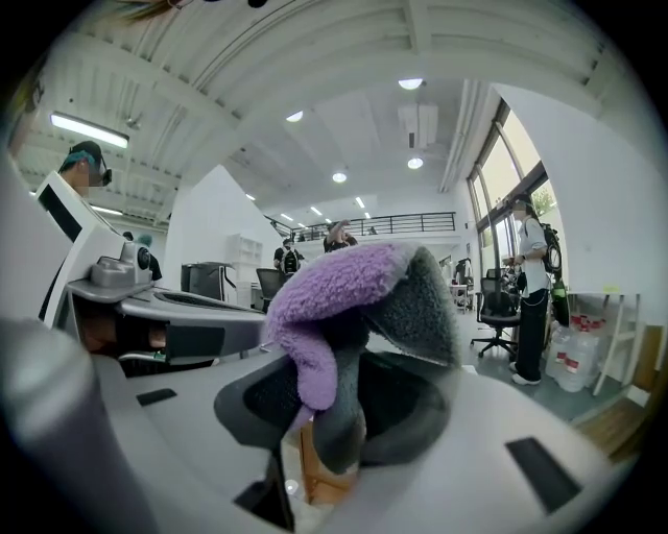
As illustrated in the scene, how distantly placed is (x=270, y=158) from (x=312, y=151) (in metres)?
1.422

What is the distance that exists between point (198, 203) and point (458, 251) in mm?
6885

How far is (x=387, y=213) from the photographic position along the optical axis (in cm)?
565.6

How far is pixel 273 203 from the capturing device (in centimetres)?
559.4

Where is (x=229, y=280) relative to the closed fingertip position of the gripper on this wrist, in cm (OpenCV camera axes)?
(-164.8, 10.0, 212.9)

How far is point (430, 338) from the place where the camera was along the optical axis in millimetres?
68

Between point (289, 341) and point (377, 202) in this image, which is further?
point (377, 202)

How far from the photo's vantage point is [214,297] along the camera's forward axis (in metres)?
1.984

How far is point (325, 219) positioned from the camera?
6.463 metres

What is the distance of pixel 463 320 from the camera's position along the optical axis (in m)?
2.616

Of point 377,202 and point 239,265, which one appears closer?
point 239,265

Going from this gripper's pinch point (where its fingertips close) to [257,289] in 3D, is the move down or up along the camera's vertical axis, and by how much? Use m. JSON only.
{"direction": "down", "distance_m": 0.401}

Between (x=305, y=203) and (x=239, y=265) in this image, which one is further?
(x=305, y=203)

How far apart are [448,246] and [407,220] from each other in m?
1.698

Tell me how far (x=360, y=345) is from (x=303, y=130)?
5.185m

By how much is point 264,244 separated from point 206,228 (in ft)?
6.337

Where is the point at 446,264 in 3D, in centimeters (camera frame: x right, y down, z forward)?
(368.2, -19.7, 449.2)

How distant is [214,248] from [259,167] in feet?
11.846

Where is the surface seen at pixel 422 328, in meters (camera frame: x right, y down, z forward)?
(0.044, 0.029, 0.070)

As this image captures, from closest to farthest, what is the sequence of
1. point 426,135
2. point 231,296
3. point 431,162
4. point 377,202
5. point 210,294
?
point 210,294 → point 231,296 → point 426,135 → point 431,162 → point 377,202

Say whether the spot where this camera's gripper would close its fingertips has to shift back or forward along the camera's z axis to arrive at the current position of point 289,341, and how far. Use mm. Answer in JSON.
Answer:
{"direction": "back", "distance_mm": 41}

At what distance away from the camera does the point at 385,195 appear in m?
5.558

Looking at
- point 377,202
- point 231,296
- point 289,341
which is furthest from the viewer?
point 377,202

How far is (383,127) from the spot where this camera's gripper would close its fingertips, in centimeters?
494.8

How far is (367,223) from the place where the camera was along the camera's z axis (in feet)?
19.412

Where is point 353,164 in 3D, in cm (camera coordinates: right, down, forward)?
(64.9, -344.8, 451.7)

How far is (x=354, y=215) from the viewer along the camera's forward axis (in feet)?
20.286
